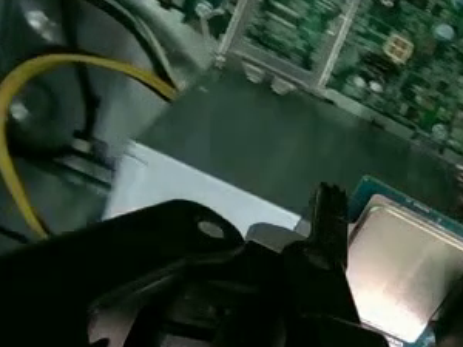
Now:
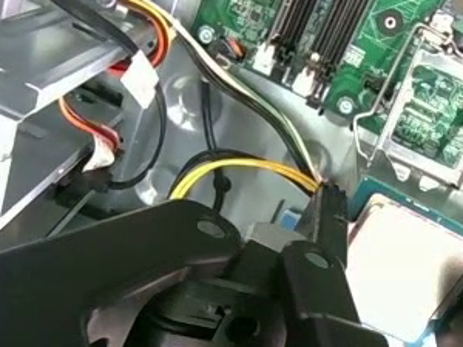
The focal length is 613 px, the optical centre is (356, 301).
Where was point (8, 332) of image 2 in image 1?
on the gripper
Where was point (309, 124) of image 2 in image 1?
[172, 32]
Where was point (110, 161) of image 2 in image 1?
out of view
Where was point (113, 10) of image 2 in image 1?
out of view
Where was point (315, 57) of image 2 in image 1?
out of view
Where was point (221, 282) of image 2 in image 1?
on the gripper
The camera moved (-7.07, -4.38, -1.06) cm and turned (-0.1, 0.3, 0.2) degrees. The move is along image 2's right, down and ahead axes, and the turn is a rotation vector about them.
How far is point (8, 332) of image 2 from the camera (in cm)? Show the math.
In image 1: it moves with the camera, so can't triangulate
Depth by eye: about 7.1 cm
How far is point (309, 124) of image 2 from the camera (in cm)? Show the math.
In image 1: (172, 32)
Lens distortion: small
Without the rotation = (172, 32) rotated by (0.1, -0.3, -0.2) degrees = (167, 31)
Disparity in x = 167 - 309 = -142 px
Pixels from centre = 167 - 356 = -189 px
Depth = (focal length * move right - pixels from centre * move ahead) / disparity = (613 * (-7.07) - (-189) * (-1.06)) / (-142) = (-4333.91 - 200.34) / (-142) = -4534.25 / (-142) = 31.9 cm
